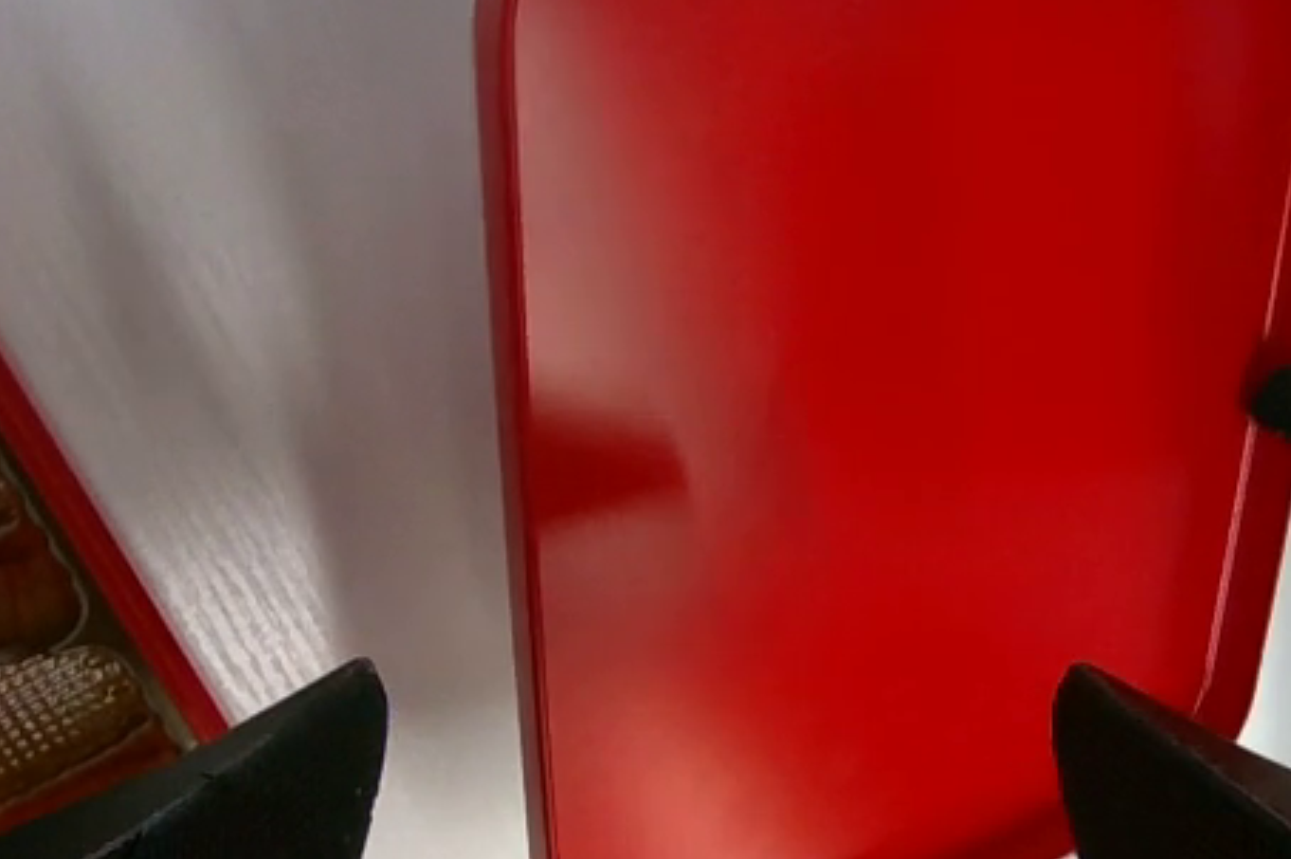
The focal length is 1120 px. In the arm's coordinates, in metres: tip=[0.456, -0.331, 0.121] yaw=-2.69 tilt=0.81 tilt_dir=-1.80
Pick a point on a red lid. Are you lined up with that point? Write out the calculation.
Red lid: at (919, 200)
Where the gripper would land if lowered straight down: (609, 619)
Error right in the image ≈ 0.057 m
Error up in the image ≈ 0.062 m
Image right, in the arm's axes = (cos(yaw), sin(yaw)) = (cos(-2.69), sin(-2.69)) = (-0.900, -0.436)
Image up, in the arm's axes = (-sin(yaw), cos(yaw)) = (0.436, -0.900)
Move = error right · image right + error up · image up = 0.057 · (-0.900, -0.436) + 0.062 · (0.436, -0.900) = (-0.024, -0.081) m
New position = tip + move = (0.456, -0.331) + (-0.024, -0.081) = (0.432, -0.412) m
Length of the move = √((-0.024)² + (-0.081)²) = 0.084 m
Lined up (within 0.02 m)? 0.084 ≥ 0.02, so no
